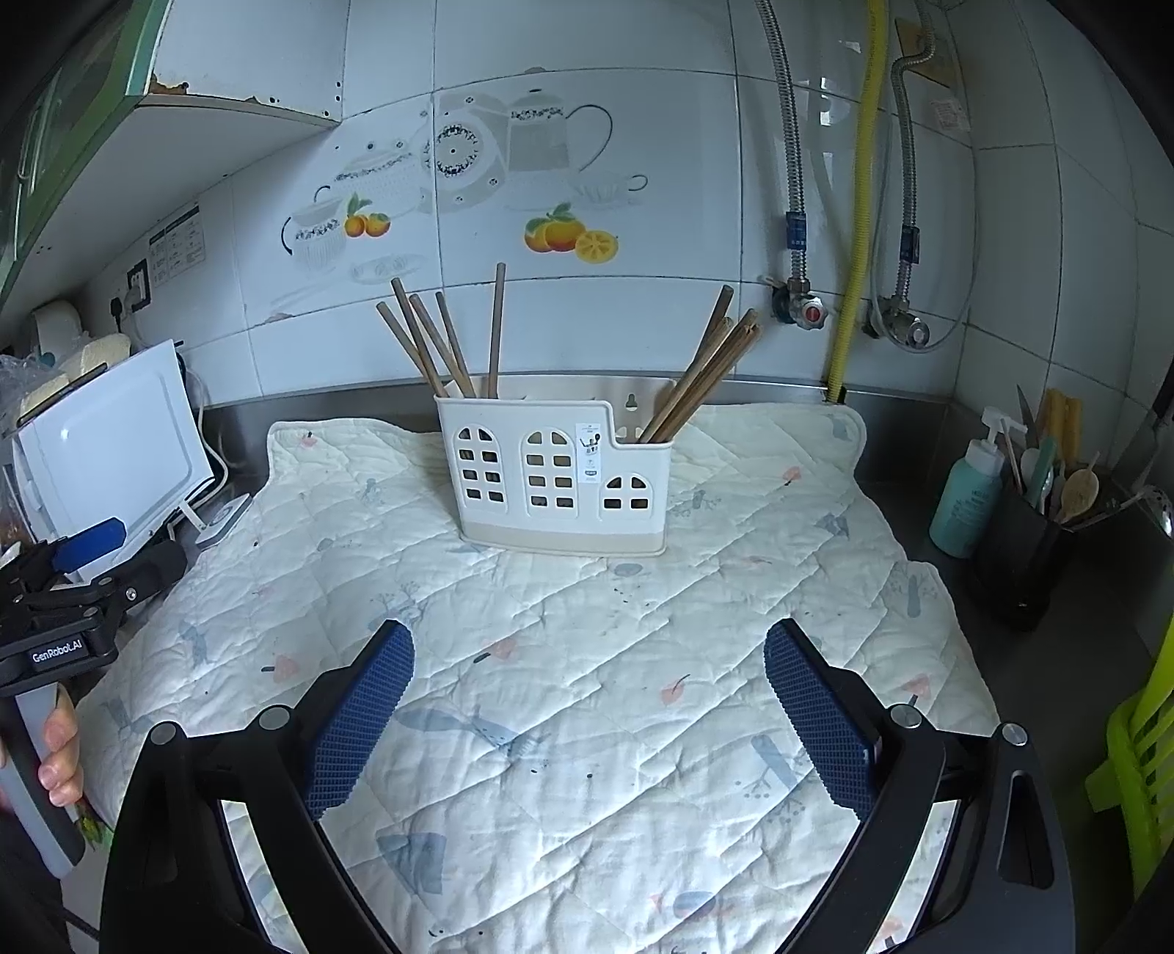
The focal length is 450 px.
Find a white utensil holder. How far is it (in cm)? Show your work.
Location: (544, 465)
Endpoints: (448, 462), (668, 467)
Size in pixels = √((668 - 448)² + (467 - 462)²) = 220 px
True size ≈ 18.7 cm
Depth = focal length × true size / size in pixels = 450 × 18.7 / 220 = 38.2 cm
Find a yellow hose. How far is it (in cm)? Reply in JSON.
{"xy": [862, 207], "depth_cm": 32.2}
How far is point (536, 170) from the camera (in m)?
0.38
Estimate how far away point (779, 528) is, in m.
0.42
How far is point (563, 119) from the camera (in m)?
0.35
